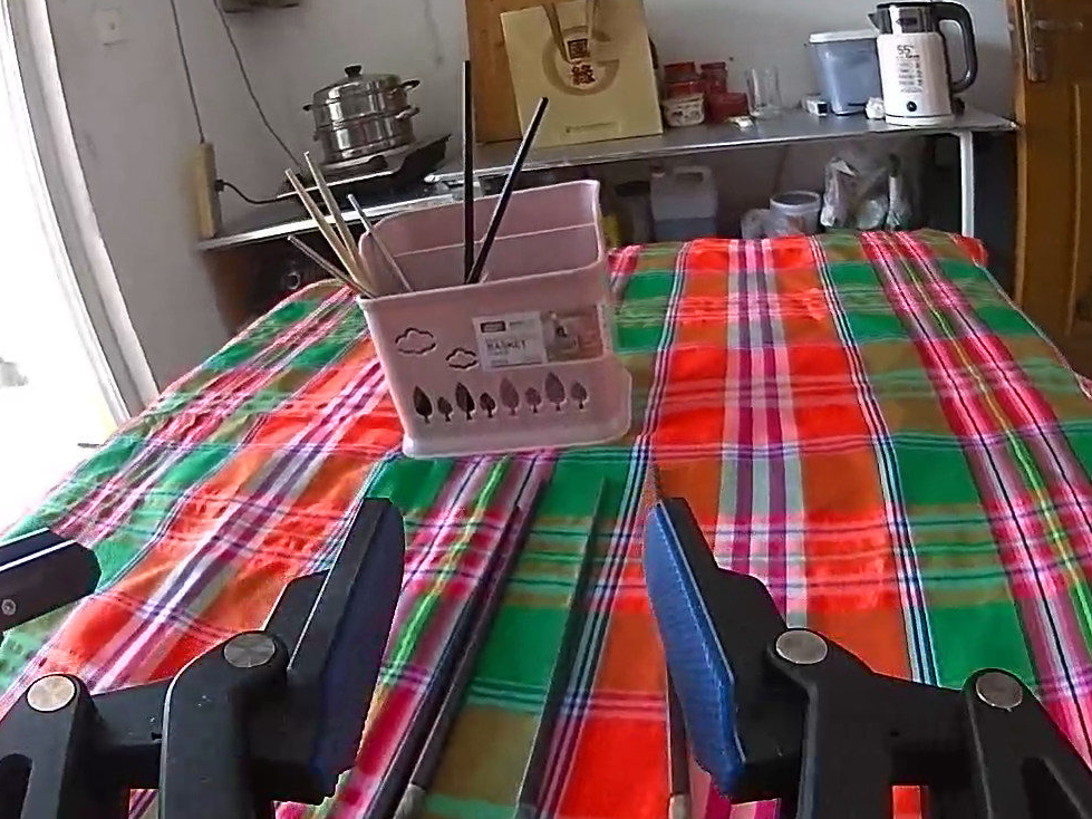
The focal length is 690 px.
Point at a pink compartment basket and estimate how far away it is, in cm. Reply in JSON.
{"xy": [508, 364], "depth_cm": 40.2}
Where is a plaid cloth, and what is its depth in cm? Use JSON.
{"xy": [867, 430], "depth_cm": 35.0}
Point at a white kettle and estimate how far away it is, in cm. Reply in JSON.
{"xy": [910, 41], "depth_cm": 103.1}
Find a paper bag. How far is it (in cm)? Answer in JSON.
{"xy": [581, 57], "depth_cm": 139.0}
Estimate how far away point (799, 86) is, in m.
1.516
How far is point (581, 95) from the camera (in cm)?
142.8
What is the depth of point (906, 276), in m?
0.533
